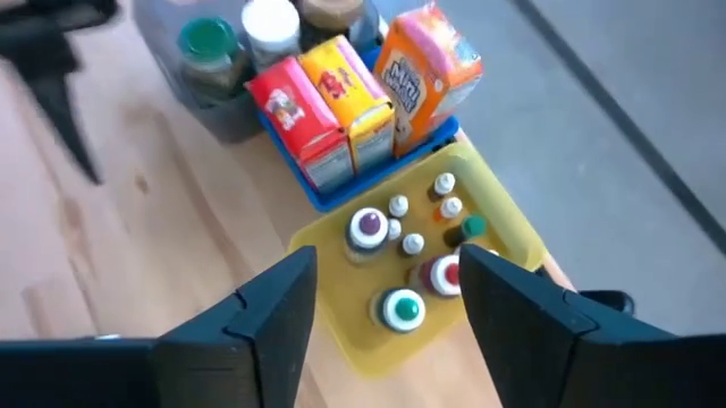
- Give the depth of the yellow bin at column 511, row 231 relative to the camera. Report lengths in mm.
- The yellow bin at column 511, row 231 sits about 331 mm away.
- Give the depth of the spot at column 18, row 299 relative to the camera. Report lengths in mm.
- The spot at column 18, row 299 sits about 324 mm away.
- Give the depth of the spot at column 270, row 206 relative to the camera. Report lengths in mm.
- The spot at column 270, row 206 sits about 367 mm away.
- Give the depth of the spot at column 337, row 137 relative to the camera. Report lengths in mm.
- The spot at column 337, row 137 sits about 255 mm away.
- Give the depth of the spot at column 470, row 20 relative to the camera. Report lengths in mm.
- The spot at column 470, row 20 sits about 1527 mm away.
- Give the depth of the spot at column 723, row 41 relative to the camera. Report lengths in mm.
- The spot at column 723, row 41 sits about 1594 mm away.
